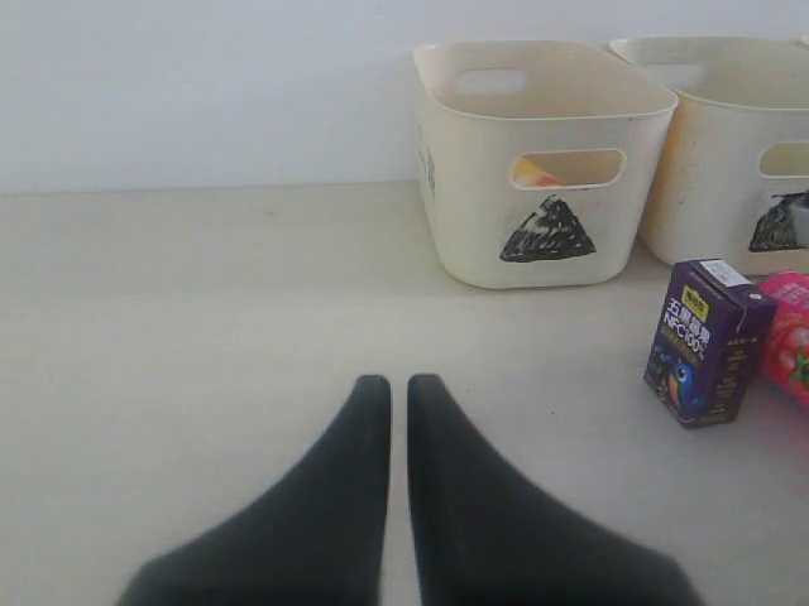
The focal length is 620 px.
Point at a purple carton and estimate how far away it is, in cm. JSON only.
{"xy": [705, 342], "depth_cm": 34.7}
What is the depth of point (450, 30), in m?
0.62
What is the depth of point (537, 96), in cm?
65.6
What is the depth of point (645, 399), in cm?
39.5
